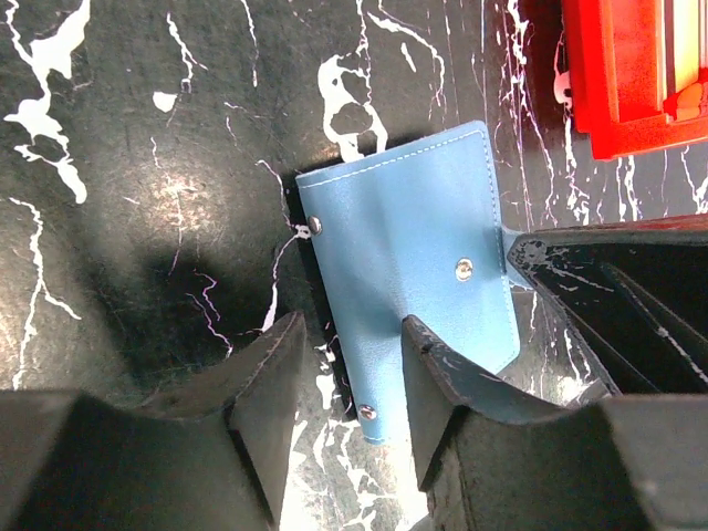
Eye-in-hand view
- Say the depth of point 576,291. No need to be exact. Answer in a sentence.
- The distance between the camera and point 576,291 comes out to 13 cm.
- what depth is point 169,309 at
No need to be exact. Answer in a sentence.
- From the look of it, point 169,309 is 13 cm from the camera.
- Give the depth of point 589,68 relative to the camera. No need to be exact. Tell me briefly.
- Along the camera's viewing axis, point 589,68 is 18 cm out.
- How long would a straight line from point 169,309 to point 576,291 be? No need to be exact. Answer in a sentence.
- Point 576,291 lies at a distance from point 169,309 of about 13 cm.
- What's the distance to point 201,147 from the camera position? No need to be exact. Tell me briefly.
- Looking through the camera, point 201,147 is about 13 cm away.
